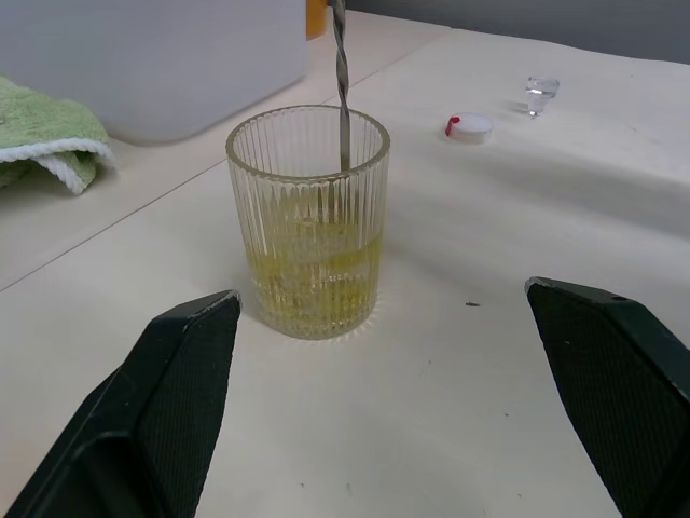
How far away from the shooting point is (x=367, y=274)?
209 mm

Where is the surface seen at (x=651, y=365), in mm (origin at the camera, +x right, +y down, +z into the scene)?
(46, 16, 63)

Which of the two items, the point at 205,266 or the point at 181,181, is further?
the point at 181,181

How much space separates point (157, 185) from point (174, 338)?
28.6 centimetres

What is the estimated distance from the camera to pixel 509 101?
1.425ft

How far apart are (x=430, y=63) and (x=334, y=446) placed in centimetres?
48.5

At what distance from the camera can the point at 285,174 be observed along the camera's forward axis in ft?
0.71

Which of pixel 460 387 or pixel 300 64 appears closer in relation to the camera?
pixel 460 387

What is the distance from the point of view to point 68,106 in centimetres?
31.1

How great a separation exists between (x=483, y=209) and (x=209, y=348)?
0.834 ft

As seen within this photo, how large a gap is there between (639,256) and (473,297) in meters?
0.12

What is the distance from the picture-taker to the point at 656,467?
0.06 metres

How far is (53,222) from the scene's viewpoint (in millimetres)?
289

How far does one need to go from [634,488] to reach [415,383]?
0.432ft

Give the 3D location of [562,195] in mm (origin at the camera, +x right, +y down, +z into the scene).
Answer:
(159, -46, 310)

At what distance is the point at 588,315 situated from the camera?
0.08 m

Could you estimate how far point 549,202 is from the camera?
30.4cm

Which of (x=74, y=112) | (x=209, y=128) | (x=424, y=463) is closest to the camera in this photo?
(x=424, y=463)

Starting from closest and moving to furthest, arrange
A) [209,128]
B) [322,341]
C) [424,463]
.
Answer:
[424,463] < [322,341] < [209,128]

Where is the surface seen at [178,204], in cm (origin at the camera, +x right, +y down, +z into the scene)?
(-11.8, -3.8, 30.4)

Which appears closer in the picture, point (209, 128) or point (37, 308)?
point (37, 308)

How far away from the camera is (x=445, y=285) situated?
0.24 metres

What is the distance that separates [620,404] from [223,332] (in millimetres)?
74
